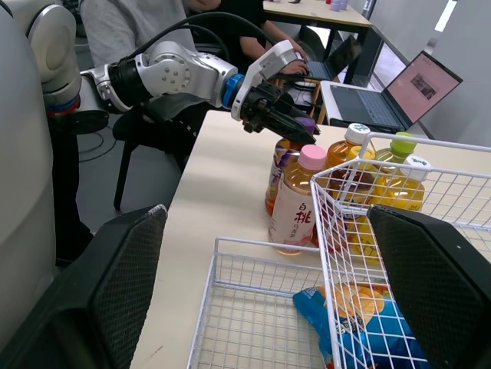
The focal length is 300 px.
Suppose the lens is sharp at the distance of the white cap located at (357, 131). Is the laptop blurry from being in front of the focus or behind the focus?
Behind the focus

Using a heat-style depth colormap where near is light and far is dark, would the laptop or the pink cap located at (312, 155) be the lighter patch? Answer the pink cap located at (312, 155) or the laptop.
The pink cap

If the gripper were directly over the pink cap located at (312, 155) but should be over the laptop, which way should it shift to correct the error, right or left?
Right

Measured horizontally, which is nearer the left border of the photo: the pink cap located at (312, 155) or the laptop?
The pink cap

